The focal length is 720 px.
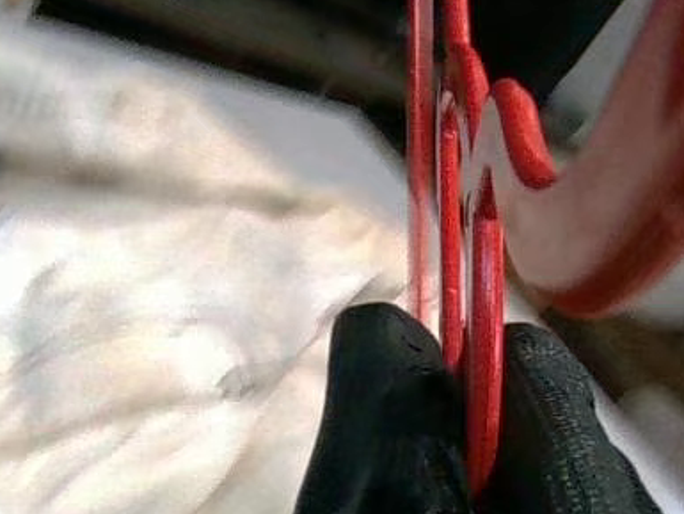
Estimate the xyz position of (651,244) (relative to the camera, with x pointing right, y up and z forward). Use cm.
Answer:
(2.6, 0.1, 6.0)

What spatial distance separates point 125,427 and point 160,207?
0.162m

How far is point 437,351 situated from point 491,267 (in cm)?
1.6

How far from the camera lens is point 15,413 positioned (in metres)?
0.257

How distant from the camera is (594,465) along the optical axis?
6.2 centimetres

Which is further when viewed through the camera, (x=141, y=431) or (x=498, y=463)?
(x=141, y=431)

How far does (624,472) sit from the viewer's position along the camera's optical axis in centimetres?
6.4

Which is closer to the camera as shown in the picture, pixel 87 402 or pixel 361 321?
pixel 361 321

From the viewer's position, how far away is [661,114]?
5.9 cm

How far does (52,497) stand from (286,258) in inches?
8.57

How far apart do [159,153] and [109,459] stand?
18.3cm

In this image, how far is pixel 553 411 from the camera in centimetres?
6.7

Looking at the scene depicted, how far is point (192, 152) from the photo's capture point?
0.406 meters

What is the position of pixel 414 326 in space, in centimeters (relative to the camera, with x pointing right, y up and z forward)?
(0.8, -0.8, 8.3)

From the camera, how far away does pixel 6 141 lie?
34.2cm

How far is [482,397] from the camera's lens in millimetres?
68

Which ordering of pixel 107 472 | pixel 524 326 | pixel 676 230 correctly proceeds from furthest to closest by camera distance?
1. pixel 107 472
2. pixel 524 326
3. pixel 676 230

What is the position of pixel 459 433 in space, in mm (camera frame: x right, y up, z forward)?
(11, -17, 67)

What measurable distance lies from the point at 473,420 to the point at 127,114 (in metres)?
0.346

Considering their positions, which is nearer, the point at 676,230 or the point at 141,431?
the point at 676,230

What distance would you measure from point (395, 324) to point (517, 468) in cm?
2.4

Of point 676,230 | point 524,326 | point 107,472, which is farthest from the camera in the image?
point 107,472

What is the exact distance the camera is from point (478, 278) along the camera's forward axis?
68mm
